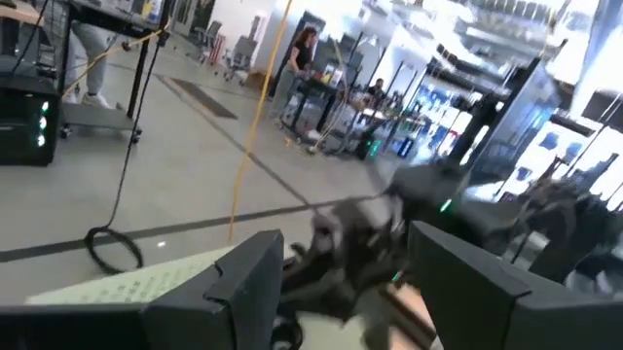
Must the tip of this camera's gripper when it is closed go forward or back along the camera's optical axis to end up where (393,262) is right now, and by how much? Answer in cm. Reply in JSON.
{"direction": "forward", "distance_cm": 21.9}

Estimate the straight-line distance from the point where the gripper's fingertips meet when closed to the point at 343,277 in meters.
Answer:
0.22

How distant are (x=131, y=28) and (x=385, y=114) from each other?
3455 millimetres

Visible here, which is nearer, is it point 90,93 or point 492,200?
point 492,200

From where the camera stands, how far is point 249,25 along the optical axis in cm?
501.1

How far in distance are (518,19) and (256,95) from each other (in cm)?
376.2

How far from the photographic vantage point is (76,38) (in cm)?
215.4

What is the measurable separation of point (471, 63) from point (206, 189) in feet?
13.36

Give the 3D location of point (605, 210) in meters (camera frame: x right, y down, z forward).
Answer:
(0.399, 0.044, 0.427)

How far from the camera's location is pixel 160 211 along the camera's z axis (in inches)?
76.58

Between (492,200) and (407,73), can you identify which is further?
(407,73)

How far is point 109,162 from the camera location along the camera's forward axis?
2.19 m

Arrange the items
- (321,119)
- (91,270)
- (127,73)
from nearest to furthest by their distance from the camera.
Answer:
(91,270)
(127,73)
(321,119)

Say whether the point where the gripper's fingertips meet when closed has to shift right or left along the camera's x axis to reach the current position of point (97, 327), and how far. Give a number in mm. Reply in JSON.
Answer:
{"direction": "left", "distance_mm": 35}

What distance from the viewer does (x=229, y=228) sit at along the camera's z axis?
2.07 m

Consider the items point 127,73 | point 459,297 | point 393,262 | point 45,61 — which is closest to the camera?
point 459,297

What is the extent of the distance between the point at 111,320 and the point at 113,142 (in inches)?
112.66

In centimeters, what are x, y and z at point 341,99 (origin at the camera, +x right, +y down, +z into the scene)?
(33.7, -97.4, 390.4)

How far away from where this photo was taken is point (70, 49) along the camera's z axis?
213.5cm

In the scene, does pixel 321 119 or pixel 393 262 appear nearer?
pixel 393 262

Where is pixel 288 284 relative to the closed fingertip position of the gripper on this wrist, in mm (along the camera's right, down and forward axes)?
(-38, 98, 236)

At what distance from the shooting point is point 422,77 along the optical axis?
181.35 inches

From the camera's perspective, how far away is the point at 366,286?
318 mm

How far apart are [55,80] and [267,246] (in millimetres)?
2640

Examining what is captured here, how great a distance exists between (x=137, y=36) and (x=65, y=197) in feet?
3.80

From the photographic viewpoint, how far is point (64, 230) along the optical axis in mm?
1559

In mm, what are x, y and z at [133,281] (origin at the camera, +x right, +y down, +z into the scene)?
(-191, 110, 332)
